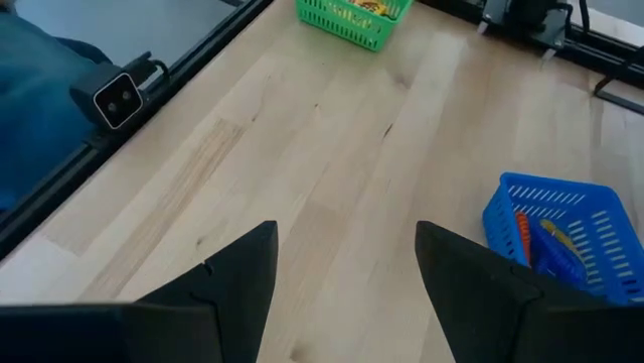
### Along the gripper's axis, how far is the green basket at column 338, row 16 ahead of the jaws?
38.0cm

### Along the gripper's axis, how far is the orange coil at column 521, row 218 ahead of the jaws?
15.6cm

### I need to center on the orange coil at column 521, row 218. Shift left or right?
right

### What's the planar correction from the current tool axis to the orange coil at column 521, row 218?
16.3cm to the right / 7.5cm down

